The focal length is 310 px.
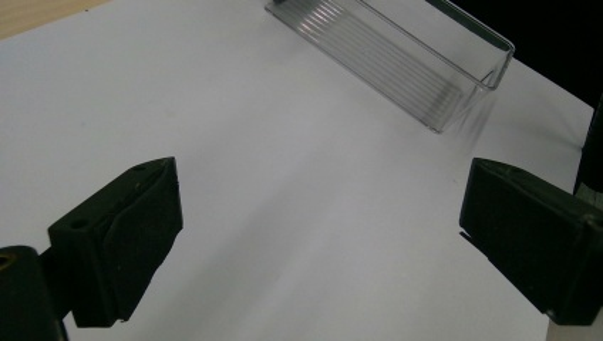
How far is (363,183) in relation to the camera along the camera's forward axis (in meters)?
0.28

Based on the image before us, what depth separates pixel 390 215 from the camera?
0.27 metres

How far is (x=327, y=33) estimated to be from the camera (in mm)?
367

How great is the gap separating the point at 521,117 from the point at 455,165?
15.2 centimetres

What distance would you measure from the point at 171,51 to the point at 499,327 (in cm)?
37.6

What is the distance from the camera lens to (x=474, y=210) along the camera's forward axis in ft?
0.29

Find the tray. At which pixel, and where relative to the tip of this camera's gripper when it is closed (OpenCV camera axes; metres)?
(397,57), offset (0.108, -0.141, 0.267)

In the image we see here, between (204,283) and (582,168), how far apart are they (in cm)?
46.2

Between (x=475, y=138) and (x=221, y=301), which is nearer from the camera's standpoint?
(x=221, y=301)

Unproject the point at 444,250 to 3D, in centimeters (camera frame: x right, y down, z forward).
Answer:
(12.4, 6.9, 26.7)

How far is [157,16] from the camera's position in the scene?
314mm

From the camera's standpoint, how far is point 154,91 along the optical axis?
0.27 m

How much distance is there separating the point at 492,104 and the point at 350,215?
0.27 m

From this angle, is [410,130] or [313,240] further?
[410,130]

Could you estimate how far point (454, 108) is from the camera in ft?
1.17

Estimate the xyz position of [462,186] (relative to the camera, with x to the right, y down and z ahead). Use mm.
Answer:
(162, 16, 308)

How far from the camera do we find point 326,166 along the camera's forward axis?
27.7cm

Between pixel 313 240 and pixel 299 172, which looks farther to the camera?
pixel 299 172
